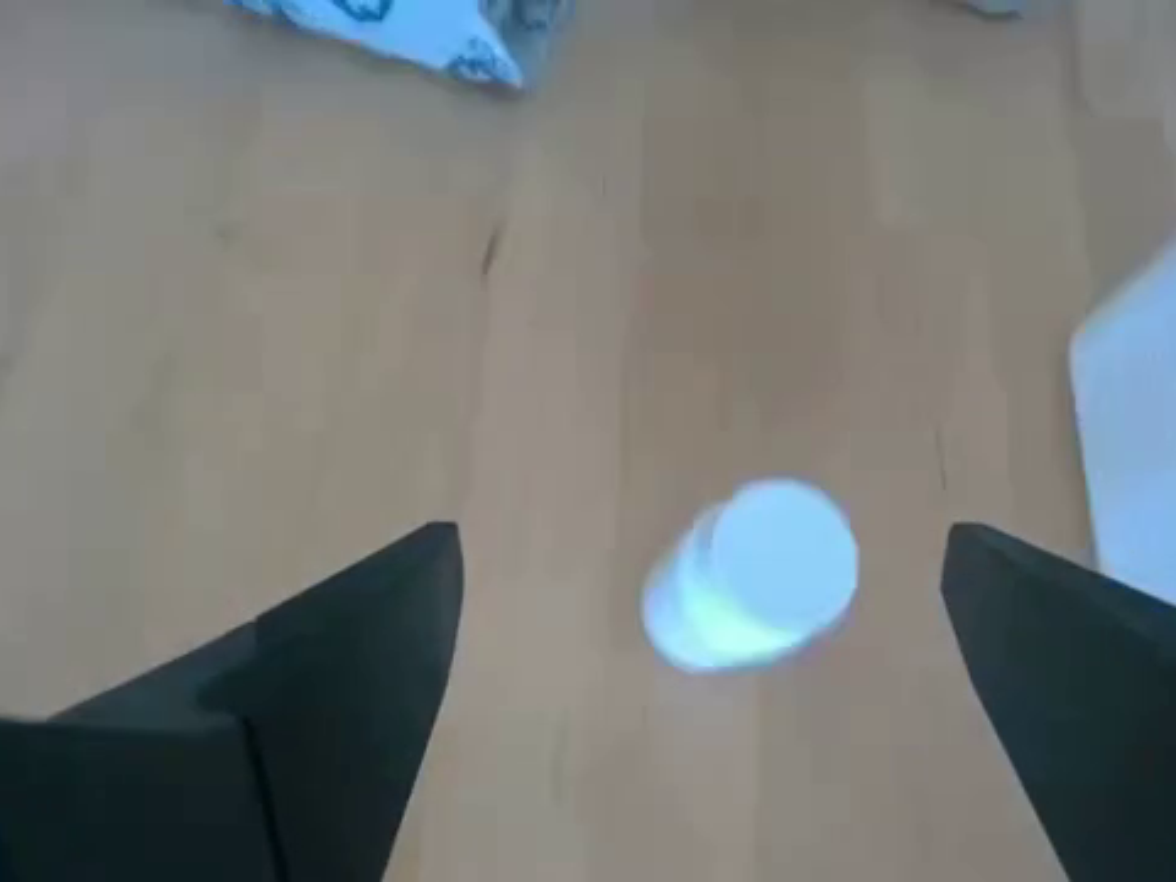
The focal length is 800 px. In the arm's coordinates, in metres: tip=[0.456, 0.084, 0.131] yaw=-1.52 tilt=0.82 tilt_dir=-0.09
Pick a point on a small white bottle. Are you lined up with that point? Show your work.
Small white bottle: pixel (750, 576)
Spot straight below the gripper: (581, 710)
Gap right in the picture ≈ 0.030 m
Gap up in the picture ≈ 0.020 m
Picture right, in the arm's axes = (cos(yaw), sin(yaw)) = (cos(-1.52), sin(-1.52)) = (0.051, -0.999)
Picture up, in the arm's axes = (-sin(yaw), cos(yaw)) = (0.999, 0.051)
Move = gap right × picture right + gap up × picture up = 0.030 × (0.051, -0.999) + 0.020 × (0.999, 0.051) = (0.022, -0.029) m
New position = tip + move = (0.456, 0.084) + (0.022, -0.029) = (0.478, 0.055) m
Length of the move = √(0.022² + (-0.029)²) = 0.036 m
Lined up (within 0.02 m)? 0.036 ≥ 0.02, so no
